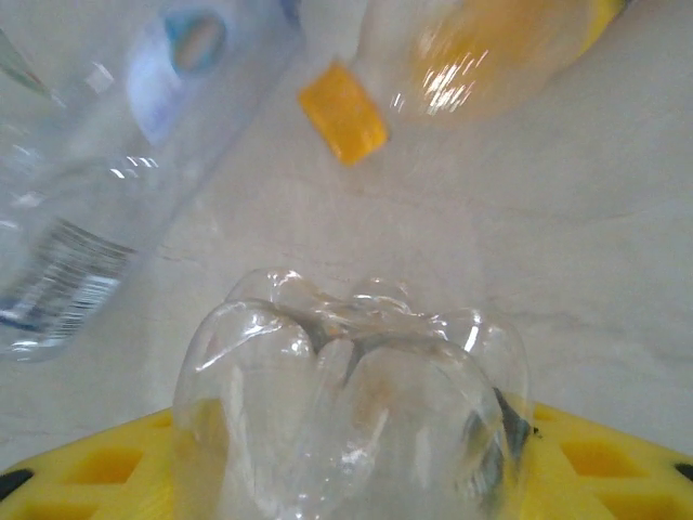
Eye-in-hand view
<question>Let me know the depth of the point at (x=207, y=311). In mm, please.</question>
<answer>179 millimetres or so.</answer>
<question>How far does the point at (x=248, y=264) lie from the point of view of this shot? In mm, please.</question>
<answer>Maybe 177 millimetres.</answer>
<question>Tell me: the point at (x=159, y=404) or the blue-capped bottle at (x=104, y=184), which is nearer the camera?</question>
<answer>That would be the blue-capped bottle at (x=104, y=184).</answer>
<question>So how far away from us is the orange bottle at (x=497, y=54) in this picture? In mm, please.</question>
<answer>135 millimetres.</answer>
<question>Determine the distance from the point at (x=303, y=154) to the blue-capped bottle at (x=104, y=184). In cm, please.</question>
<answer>It comes to 8 centimetres.</answer>
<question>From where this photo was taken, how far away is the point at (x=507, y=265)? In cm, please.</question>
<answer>That's 17 centimetres.</answer>
